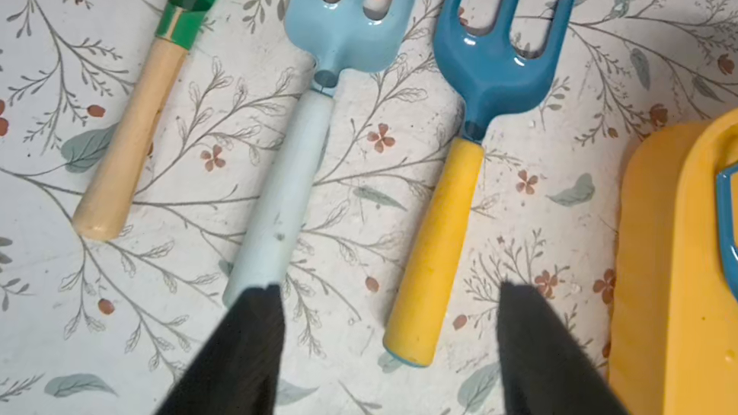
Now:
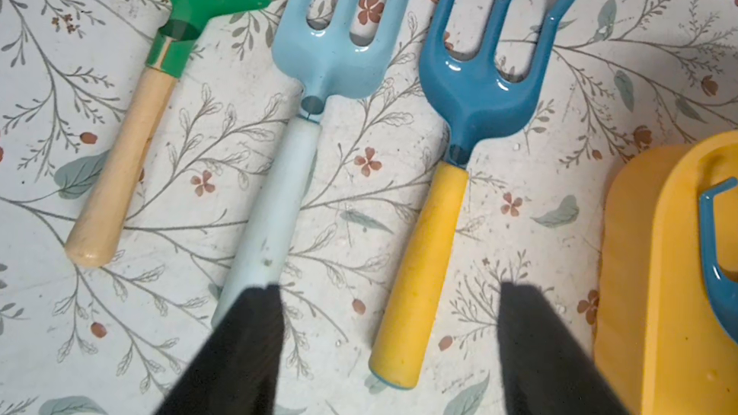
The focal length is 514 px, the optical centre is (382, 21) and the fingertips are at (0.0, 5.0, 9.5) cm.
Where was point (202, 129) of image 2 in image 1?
[212, 102]
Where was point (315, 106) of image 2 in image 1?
[328, 81]
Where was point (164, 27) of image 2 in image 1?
out of view
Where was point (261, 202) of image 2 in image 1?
[273, 179]
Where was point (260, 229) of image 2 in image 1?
[271, 205]
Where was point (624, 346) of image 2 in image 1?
[642, 325]
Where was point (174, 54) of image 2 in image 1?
[185, 25]
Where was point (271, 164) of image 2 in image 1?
[283, 140]
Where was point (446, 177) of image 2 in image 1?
[461, 154]
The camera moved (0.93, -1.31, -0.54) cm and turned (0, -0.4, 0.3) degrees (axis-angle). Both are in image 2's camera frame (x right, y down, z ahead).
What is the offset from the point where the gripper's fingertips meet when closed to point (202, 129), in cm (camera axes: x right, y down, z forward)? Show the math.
In image 1: (212, 102)
Lens distortion: small, but non-square pixels can throw off triangulation
Depth ≈ 27.1 cm
Right of the camera ≈ -9.5 cm
Down from the camera ≈ 5.3 cm
From the fingertips = (right, down, depth) - fingertips = (-9.5, 5.3, 27.1) - (0.0, 5.0, 9.5) = (-9.5, 0.3, 17.6) cm
Between the fingers? no
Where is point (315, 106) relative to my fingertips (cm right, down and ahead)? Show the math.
In image 1: (328, 81)
Lens distortion: small
Corrected for the turn = (328, 81) rotated by (0, 0.4, -0.3) degrees = (332, 81)
Parallax in y = 81 - 106 = -25 px
Pixels from centre = 81 - 21 = 60 px
Depth = (focal length * move down - pixels from centre * move ahead) / parallax = (514 * (-1.31) - 60 * (-0.54)) / (-25) = (-673.34 - (-32.4)) / (-25) = -640.94 / (-25) = 25.6 cm
Right of the camera ≈ -3.3 cm
Down from the camera ≈ 4.0 cm
From the fingertips = (right, down, depth) - fingertips = (-3.3, 4.0, 25.6) - (0.0, 5.0, 9.5) = (-3.3, -1.0, 16.1) cm
Between the fingers? no
